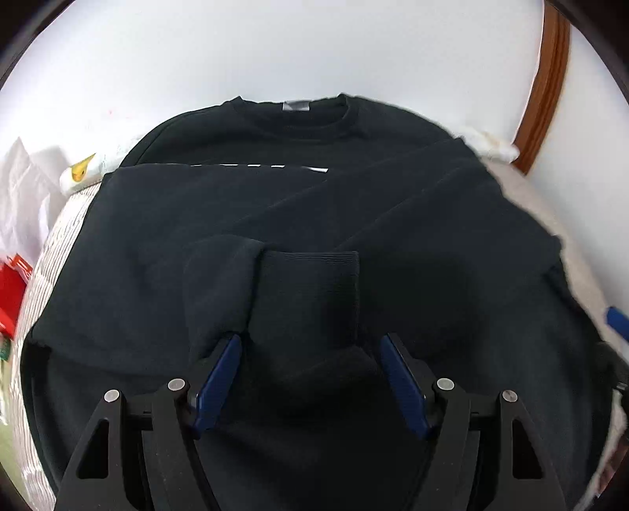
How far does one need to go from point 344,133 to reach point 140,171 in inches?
10.01

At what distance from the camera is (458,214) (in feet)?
0.635

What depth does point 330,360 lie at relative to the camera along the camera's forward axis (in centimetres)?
11.4

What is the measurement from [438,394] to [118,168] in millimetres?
370

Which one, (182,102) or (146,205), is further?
(182,102)

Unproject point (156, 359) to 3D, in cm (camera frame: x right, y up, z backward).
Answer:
(-9.9, -5.6, -12.4)

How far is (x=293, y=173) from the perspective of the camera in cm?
22.5

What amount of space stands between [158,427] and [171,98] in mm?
383

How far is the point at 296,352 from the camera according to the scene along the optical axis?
11.4 cm

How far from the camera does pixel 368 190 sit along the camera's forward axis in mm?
216

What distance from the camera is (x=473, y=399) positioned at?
0.063 m

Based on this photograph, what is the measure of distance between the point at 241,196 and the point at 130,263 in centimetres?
11.2

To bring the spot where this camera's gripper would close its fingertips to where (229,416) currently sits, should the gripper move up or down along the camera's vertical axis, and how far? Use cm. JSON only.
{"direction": "down", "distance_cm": 4.3}

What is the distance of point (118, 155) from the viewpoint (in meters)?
0.232

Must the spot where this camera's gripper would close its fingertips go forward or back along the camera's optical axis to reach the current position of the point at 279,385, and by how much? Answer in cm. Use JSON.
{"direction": "back", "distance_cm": 2.0}

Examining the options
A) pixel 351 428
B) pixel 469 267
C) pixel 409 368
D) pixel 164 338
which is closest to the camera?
pixel 409 368

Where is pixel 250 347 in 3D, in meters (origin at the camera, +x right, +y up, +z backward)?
(-0.031, -0.039, -0.115)

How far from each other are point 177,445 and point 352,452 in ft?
0.313

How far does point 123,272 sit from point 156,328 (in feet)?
0.196

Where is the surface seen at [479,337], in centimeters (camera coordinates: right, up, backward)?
(12.4, -4.9, -14.1)

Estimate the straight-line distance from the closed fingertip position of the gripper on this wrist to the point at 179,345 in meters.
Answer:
0.084

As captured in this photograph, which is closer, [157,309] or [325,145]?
[157,309]

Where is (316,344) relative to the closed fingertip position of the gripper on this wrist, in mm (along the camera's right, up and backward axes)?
(3, -1, 16)

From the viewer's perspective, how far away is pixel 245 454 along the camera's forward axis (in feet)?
0.315

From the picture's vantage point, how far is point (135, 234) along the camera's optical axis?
0.167m

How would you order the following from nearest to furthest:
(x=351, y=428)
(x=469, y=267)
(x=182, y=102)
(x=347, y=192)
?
(x=351, y=428) < (x=469, y=267) < (x=347, y=192) < (x=182, y=102)

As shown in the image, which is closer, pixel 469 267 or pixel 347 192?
pixel 469 267
